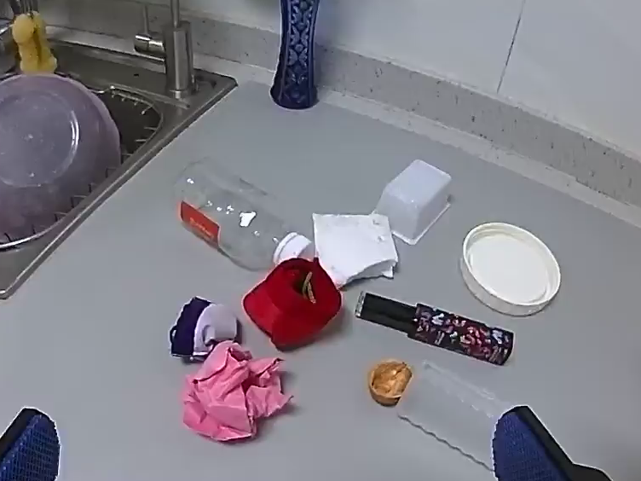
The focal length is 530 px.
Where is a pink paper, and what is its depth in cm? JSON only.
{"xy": [236, 391], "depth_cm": 32.1}
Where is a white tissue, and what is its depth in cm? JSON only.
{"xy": [355, 248], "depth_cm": 42.8}
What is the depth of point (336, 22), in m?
0.578
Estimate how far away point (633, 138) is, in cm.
48.4
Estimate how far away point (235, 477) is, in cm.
32.2
